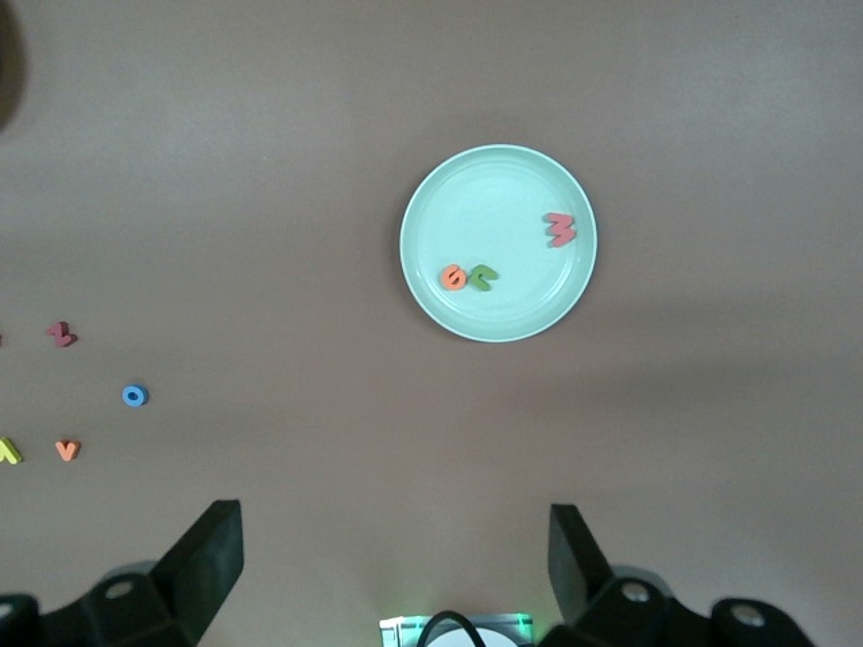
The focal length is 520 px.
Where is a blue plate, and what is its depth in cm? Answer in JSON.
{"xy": [480, 208], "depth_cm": 53.9}
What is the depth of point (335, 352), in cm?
58.6
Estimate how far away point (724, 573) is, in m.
0.65
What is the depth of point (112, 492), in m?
0.64
